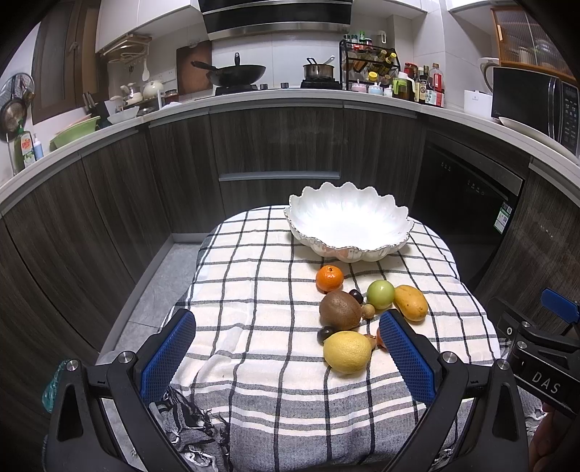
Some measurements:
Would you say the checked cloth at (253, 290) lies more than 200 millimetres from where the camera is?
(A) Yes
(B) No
A
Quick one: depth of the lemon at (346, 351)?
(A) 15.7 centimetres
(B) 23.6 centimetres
B
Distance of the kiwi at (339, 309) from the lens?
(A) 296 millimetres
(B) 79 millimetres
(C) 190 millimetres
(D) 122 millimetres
A
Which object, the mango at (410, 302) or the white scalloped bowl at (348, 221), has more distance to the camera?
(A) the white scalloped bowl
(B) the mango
A
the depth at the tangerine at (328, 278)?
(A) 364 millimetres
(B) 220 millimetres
A
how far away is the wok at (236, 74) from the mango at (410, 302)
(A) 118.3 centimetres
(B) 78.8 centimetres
A
